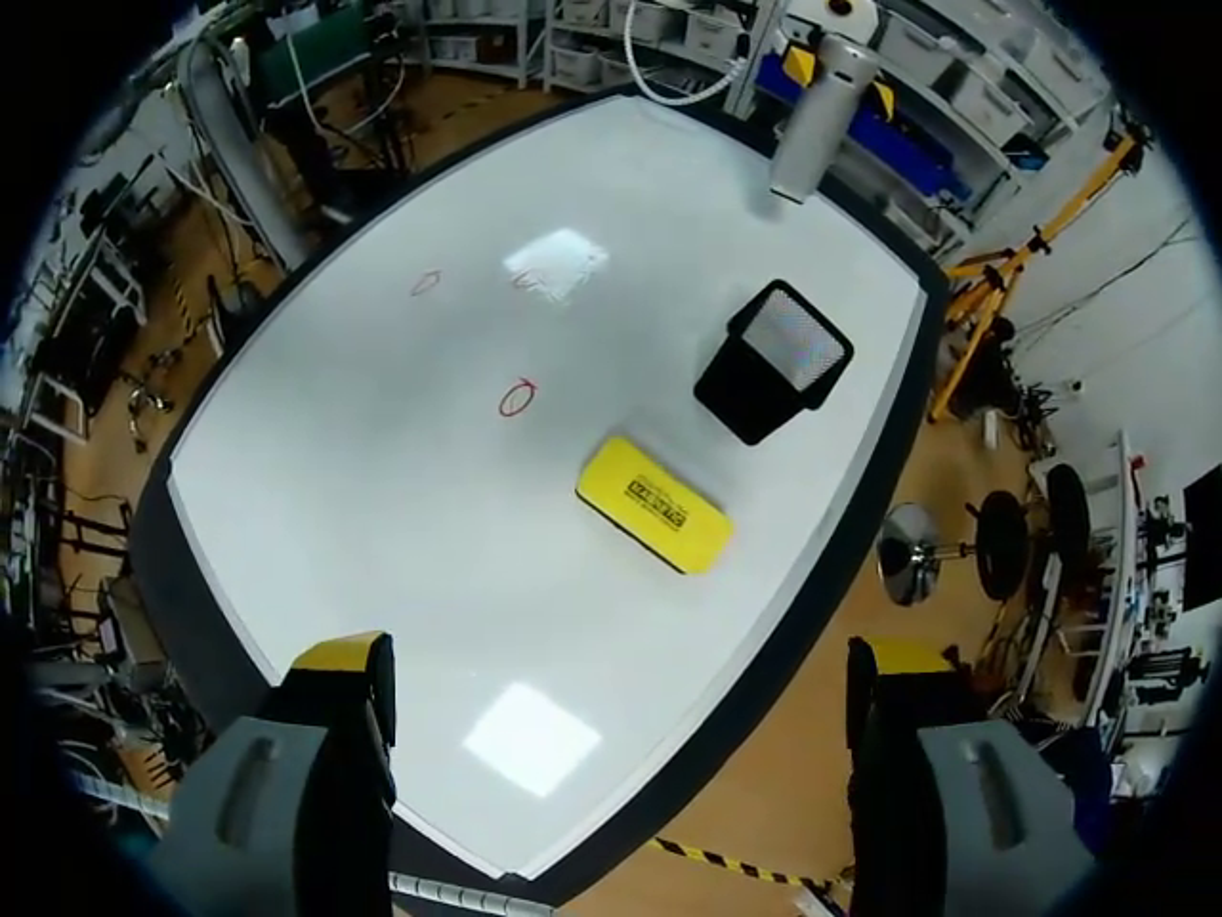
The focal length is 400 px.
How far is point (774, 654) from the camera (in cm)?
28.9
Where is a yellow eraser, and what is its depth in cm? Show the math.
Position in the image: (625, 486)
Opposite edges: (592, 460), (717, 555)
Size in the image = sqrt((717 - 592)**2 + (555 - 460)**2) = 157 px
Physical size ~ 11.0 cm
Distance = focal length * physical size / size in the image = 400 * 11.0 / 157 = 28.0 cm
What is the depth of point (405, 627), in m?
0.258
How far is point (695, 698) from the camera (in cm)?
27.1
